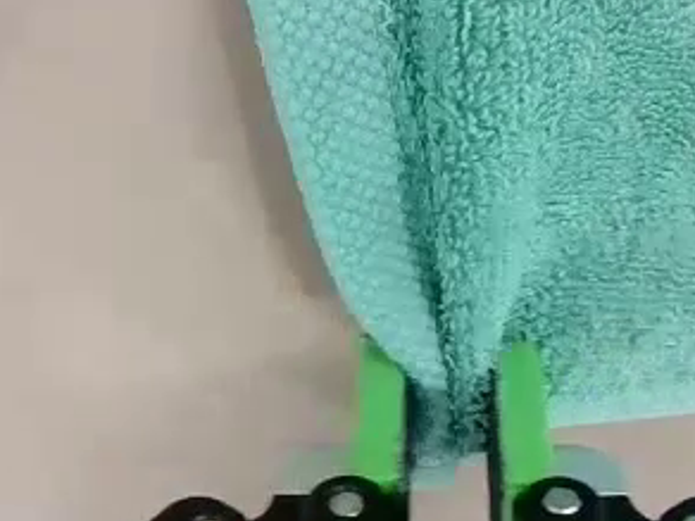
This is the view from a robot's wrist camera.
Which is at a greater distance from the camera, the spot at (312, 158) or the spot at (665, 429)? Answer in a sentence.
Comparing the spot at (312, 158) with the spot at (665, 429), the object at greater depth is the spot at (665, 429).
Depth to the spot at (229, 103), please. Answer in mm. Answer in a sentence.
From where the picture was taken, the spot at (229, 103) is about 135 millimeters away.
Relative to the camera, is the spot at (439, 151) nearer than the spot at (310, 436)? True or false?
True
